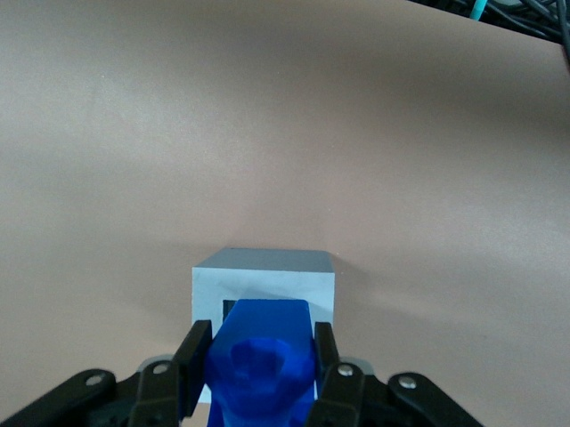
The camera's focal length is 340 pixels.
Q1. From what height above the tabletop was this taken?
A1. about 0.288 m

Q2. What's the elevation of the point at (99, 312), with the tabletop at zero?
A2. about 0.000 m

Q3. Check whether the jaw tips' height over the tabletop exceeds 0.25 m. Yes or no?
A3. no

